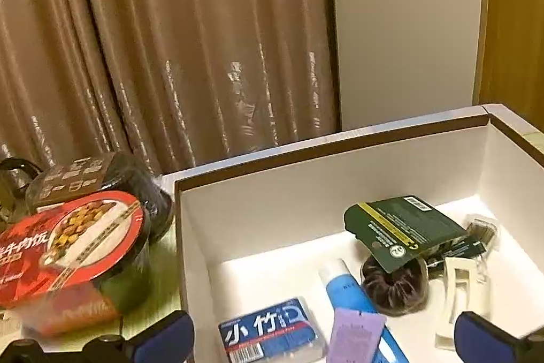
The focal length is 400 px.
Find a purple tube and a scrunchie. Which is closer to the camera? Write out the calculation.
Purple tube: pixel (350, 361), depth ≈ 29.7 cm
Scrunchie: pixel (395, 286), depth ≈ 34.6 cm
Comparison: 29.7 < 34.6
Answer: purple tube
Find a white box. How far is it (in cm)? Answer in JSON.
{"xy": [328, 192], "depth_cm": 40.0}
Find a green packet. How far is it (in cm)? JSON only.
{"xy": [400, 227], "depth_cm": 37.5}
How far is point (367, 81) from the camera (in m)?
1.176
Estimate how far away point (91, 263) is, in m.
0.303
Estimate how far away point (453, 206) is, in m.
0.462
